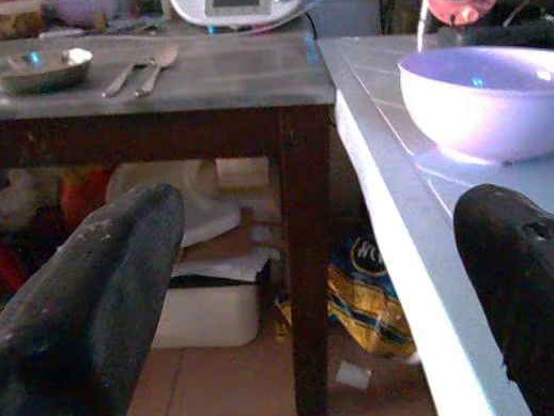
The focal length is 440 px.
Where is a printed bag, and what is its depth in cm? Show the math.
Pixel: (360, 296)
Endpoints: (340, 248), (382, 354)
Span in pixels = √((382 - 340)² + (354 - 248)²) = 114 px
Actual span ≈ 23.8 cm
Depth = focal length × actual span / span in pixels = 440 × 23.8 / 114 = 91.9 cm
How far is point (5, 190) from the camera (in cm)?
107.5
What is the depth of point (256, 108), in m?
0.499
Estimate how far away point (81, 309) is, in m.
0.058
